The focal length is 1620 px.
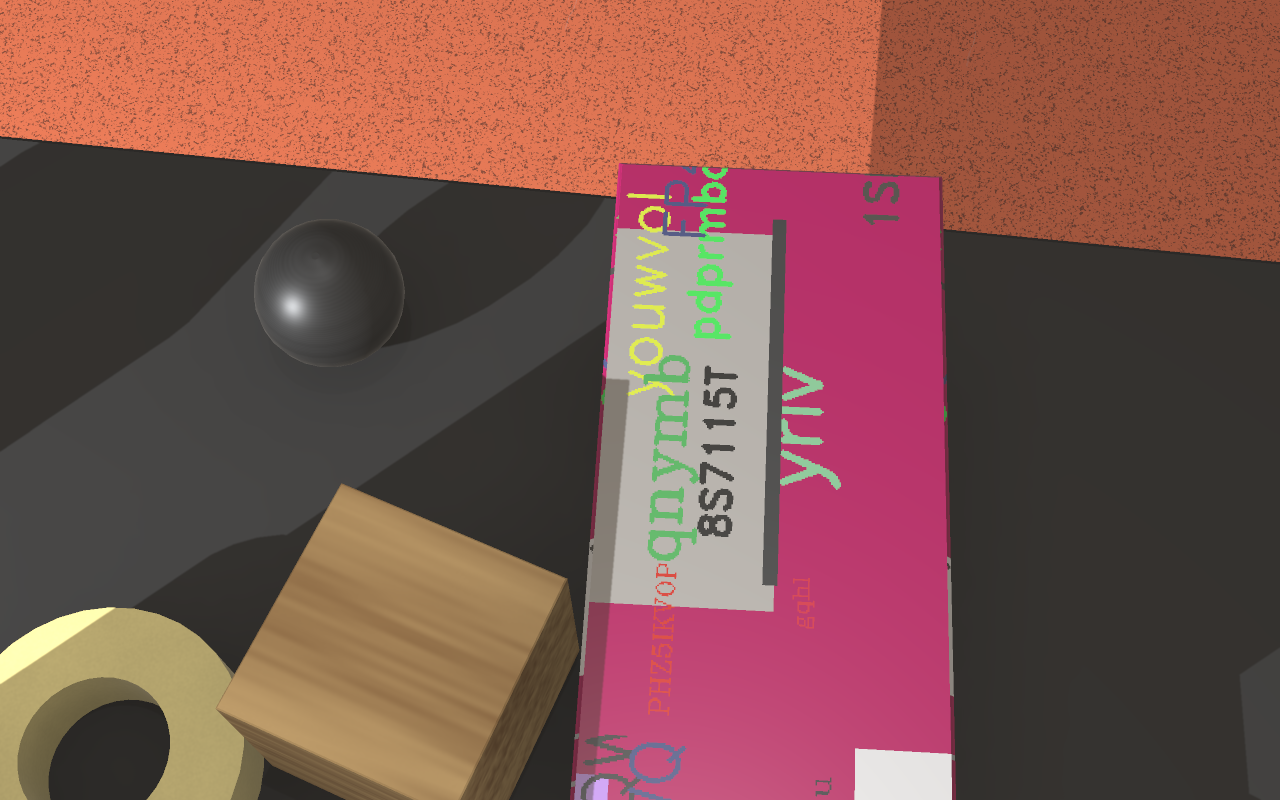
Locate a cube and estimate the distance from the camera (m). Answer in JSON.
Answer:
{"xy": [404, 660], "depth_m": 0.316}

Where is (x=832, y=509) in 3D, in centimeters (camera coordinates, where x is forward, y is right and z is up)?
(30.2, 3.6, -2.0)

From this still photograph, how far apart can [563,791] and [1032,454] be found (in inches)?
5.36

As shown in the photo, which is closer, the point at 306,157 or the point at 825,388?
the point at 825,388

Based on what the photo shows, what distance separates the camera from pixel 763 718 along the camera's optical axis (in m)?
0.286

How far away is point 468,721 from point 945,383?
112 millimetres

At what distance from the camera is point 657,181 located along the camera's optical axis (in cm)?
33.3

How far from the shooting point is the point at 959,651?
36.8 centimetres

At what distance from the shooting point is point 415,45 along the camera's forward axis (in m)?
1.446

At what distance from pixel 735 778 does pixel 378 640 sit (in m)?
0.079

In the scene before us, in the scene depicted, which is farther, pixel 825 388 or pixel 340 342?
pixel 340 342

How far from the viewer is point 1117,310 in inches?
15.90

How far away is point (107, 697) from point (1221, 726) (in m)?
0.248

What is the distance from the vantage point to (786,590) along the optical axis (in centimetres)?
29.6

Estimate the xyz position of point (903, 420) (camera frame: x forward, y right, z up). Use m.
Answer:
(0.310, 0.050, -0.004)

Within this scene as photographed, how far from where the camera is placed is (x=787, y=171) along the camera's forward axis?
334 millimetres

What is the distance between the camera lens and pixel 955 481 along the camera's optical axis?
385mm

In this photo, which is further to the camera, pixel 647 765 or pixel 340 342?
pixel 340 342
